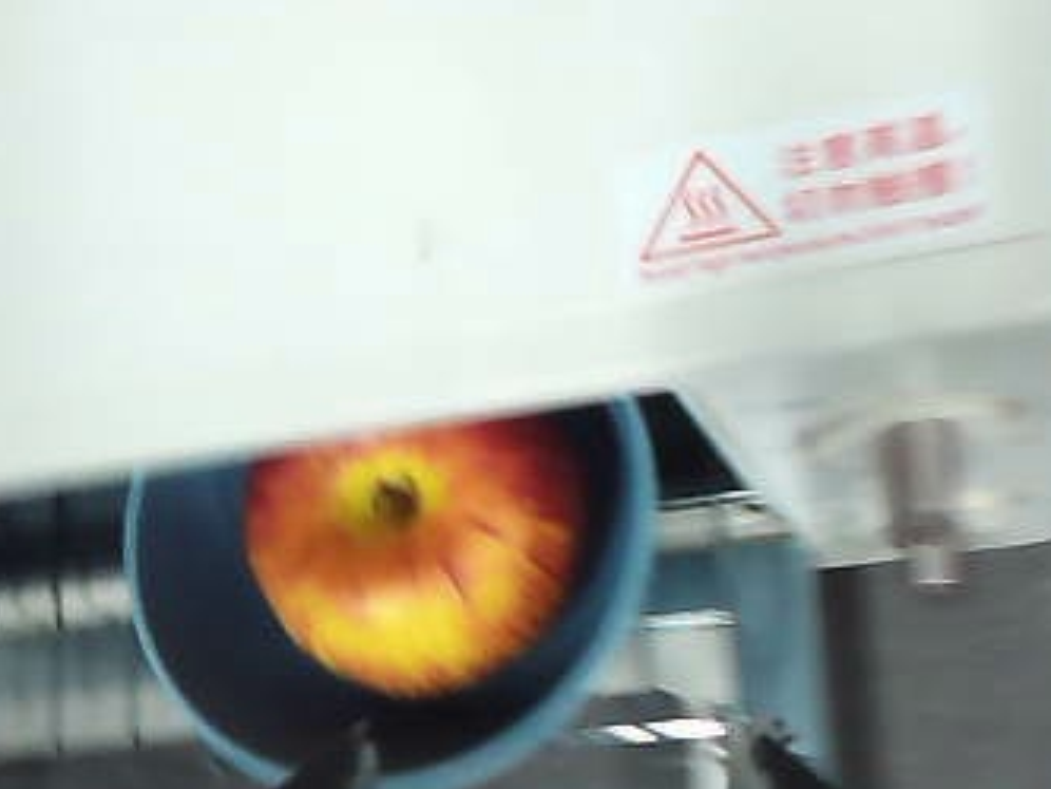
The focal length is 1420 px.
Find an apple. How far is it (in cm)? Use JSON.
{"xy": [416, 552], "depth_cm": 28.1}
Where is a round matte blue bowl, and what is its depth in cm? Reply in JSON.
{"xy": [267, 705], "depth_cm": 30.7}
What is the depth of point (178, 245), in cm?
24.8
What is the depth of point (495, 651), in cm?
29.2
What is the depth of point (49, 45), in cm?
26.3
